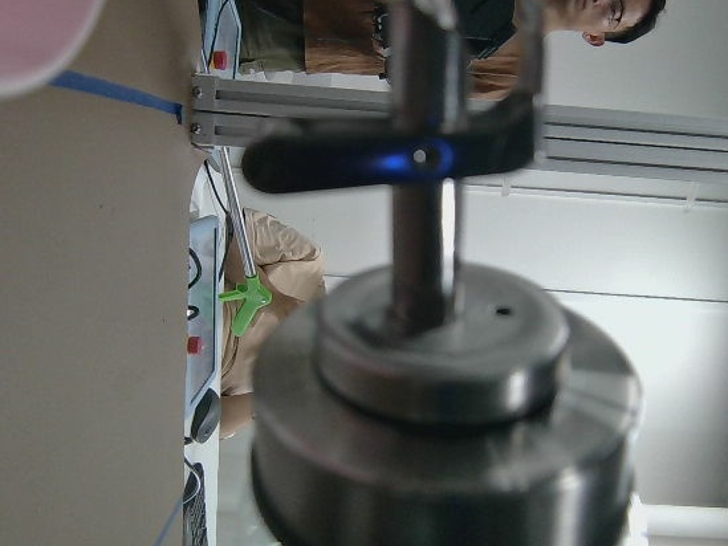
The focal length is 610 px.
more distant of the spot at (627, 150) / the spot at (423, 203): The spot at (627, 150).
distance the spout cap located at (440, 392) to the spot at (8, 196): 0.251 metres.
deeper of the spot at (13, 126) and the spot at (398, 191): The spot at (13, 126).
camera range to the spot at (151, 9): 0.452 metres.
